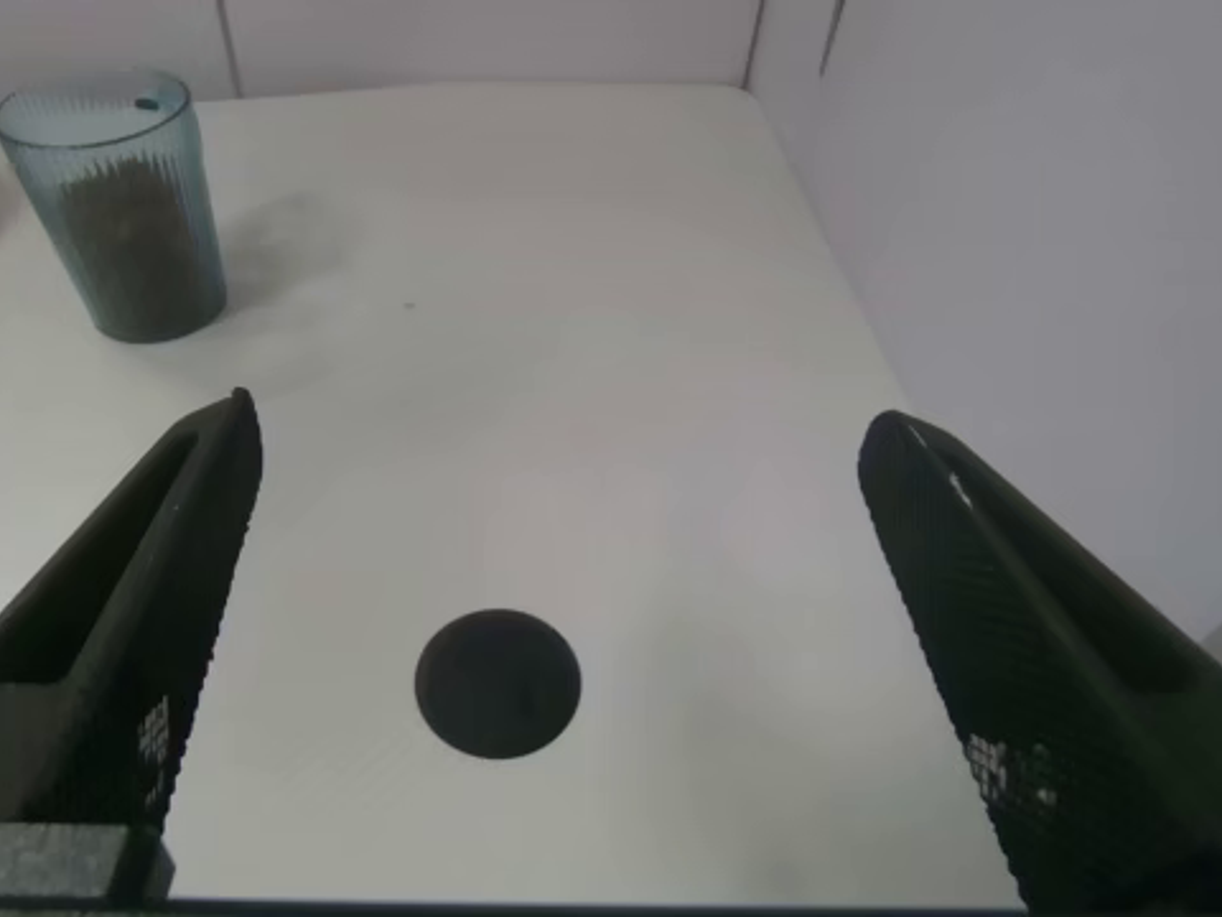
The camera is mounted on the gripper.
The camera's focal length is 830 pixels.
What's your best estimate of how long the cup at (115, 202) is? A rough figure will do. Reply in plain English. That's around 13 cm.
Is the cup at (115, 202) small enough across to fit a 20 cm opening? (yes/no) yes
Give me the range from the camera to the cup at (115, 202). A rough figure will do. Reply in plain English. 36 cm or so.
